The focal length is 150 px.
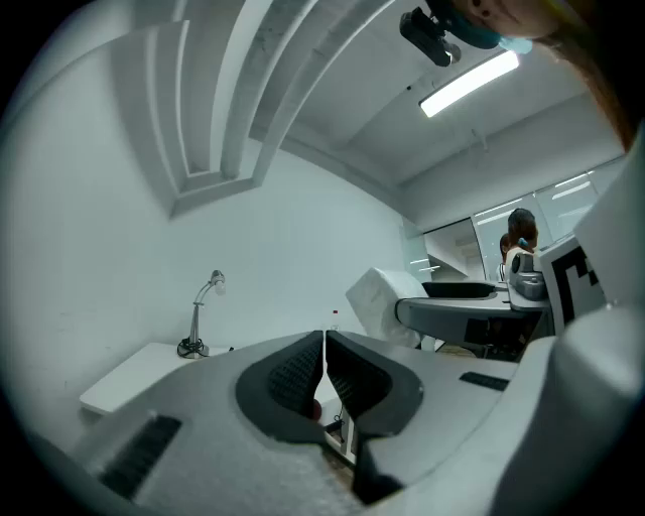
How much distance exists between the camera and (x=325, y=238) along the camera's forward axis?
1269 millimetres

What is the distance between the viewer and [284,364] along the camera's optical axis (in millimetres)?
64

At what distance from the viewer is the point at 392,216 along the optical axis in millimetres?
2090

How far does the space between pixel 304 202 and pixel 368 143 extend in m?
1.916

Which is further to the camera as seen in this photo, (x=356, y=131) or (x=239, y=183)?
(x=356, y=131)

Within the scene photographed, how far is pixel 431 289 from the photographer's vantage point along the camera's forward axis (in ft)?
0.565

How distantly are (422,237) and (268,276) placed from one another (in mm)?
2824

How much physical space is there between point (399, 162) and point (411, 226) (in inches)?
51.05

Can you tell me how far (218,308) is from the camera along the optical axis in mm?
729

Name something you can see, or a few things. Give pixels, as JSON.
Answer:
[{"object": "strip light", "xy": [469, 83]}]

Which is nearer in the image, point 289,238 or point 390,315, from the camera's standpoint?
point 390,315

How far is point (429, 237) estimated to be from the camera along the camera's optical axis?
127.58 inches

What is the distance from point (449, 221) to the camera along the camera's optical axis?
87.48 inches

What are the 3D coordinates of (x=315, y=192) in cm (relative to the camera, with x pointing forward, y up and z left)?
(134.7, 59.8, 6.7)

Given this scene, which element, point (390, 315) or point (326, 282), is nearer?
point (390, 315)

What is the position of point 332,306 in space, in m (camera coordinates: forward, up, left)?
(1.153, -0.388, -0.069)

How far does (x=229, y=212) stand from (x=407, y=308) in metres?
1.088

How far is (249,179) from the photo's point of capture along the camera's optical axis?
1.014 m
